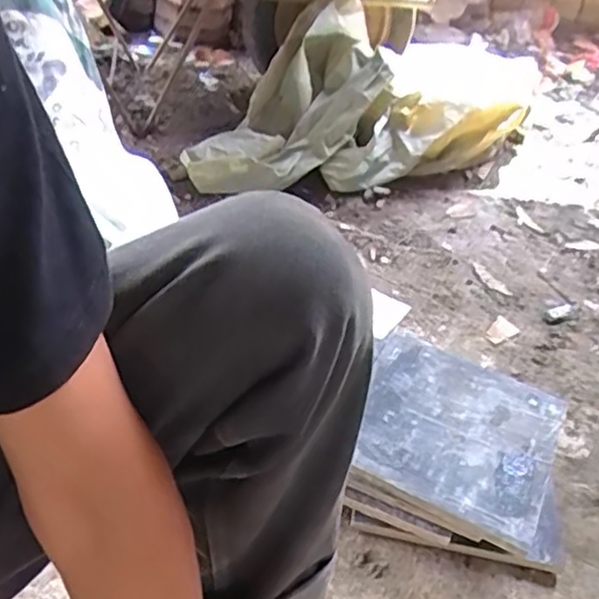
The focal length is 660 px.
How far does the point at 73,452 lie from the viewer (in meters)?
0.30

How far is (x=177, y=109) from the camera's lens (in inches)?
60.12

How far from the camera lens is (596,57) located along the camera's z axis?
241.4 cm

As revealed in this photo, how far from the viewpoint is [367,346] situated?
0.40 m

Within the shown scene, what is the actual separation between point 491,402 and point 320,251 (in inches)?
24.00

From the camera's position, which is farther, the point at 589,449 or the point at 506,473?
the point at 589,449

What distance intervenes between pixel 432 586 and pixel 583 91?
184.9cm

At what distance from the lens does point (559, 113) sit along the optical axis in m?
1.93

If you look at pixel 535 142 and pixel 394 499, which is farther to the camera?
pixel 535 142

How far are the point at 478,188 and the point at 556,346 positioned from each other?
0.48 metres

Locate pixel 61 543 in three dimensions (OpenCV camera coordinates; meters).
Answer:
(-0.122, 0.126, 0.332)

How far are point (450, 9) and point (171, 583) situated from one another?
2.07 meters

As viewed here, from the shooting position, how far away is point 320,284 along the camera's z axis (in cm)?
33.6

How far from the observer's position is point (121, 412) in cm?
31.9

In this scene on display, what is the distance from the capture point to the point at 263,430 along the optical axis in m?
0.37

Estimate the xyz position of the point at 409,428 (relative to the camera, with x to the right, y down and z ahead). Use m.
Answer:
(0.137, 0.160, 0.824)

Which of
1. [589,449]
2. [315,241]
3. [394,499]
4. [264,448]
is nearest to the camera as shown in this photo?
[315,241]

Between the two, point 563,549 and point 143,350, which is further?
point 563,549

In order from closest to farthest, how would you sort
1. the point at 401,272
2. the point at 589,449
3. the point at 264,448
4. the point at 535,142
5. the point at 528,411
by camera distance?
the point at 264,448, the point at 528,411, the point at 589,449, the point at 401,272, the point at 535,142

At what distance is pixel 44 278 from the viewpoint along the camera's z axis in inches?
11.07

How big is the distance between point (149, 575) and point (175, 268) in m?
0.16

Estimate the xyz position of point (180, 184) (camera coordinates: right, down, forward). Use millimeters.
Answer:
(-232, -223, 1294)

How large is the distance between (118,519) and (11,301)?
4.86 inches
